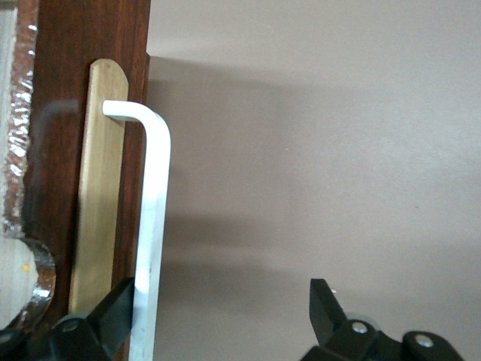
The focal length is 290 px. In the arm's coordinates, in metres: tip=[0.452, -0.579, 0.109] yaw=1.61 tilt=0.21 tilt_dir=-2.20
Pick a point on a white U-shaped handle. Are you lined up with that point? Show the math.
White U-shaped handle: pixel (116, 109)
Going straight down, the gripper lands at: (252, 252)
Error right in the picture ≈ -0.046 m
Error up in the picture ≈ 0.099 m
Picture right, in the arm's axes = (cos(yaw), sin(yaw)) = (cos(1.61), sin(1.61)) = (-0.039, 0.999)
Picture up, in the arm's axes = (-sin(yaw), cos(yaw)) = (-0.999, -0.039)
Move = error right × picture right + error up × picture up = -0.046 × (-0.039, 0.999) + 0.099 × (-0.999, -0.039) = (-0.097, -0.050) m
Goal = tip + move = (0.452, -0.579) + (-0.097, -0.050) = (0.355, -0.629) m
Length of the move = √((-0.097)² + (-0.050)²) = 0.109 m
Lined up (within 0.02 m)? 0.109 ≥ 0.02, so no
